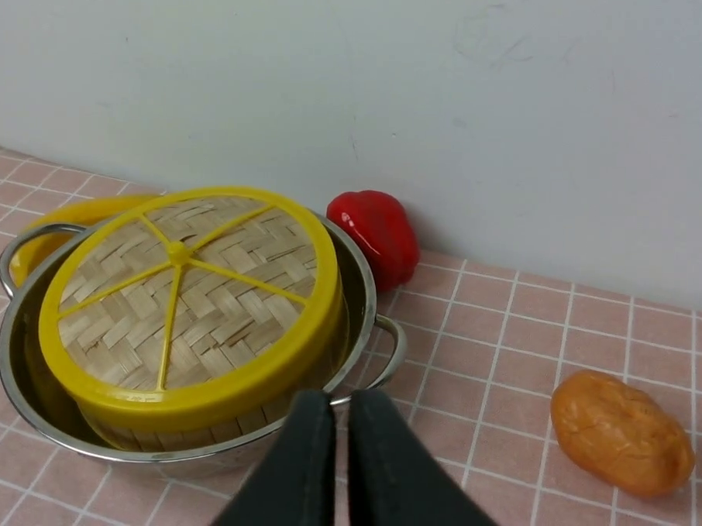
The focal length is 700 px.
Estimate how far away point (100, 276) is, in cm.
52.7
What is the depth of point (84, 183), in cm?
82.0
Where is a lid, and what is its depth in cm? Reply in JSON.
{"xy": [190, 307], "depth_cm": 48.1}
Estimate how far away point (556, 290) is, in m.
0.612
